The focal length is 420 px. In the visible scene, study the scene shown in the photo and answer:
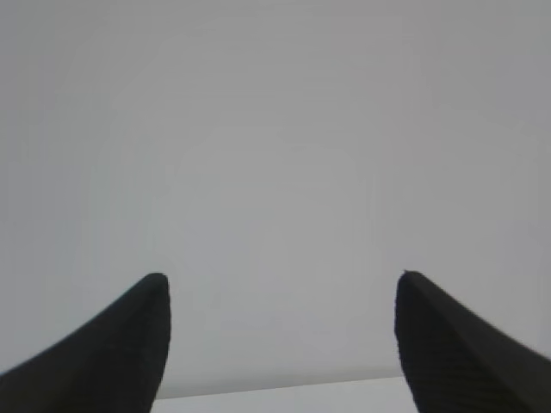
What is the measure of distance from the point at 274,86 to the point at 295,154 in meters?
0.060

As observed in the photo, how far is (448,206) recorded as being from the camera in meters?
0.396

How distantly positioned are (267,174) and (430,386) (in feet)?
0.949

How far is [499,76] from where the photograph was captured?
1.224ft

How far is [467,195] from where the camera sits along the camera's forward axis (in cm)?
39.5

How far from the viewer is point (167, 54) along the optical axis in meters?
0.343

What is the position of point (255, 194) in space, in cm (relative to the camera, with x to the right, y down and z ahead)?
(-2.0, -0.1, 37.1)

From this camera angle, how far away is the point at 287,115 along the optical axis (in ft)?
1.169

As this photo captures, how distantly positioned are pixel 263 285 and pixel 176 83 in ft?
0.638

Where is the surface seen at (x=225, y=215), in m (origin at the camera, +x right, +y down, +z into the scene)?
(-0.046, 0.019, 0.376)

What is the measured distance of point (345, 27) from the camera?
13.42 inches

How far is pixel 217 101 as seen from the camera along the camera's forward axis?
35.4 cm

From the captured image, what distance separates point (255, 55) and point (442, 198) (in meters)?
0.213

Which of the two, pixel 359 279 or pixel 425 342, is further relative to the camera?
pixel 359 279

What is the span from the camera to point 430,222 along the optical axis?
15.66 inches

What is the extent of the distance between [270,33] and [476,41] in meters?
0.179

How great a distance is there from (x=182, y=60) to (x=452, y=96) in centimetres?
23.6

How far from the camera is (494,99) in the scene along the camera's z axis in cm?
37.7

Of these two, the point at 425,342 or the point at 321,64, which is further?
the point at 321,64

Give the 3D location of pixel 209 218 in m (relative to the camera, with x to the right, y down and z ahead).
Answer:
(-0.061, 0.021, 0.375)

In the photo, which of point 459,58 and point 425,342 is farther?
point 459,58
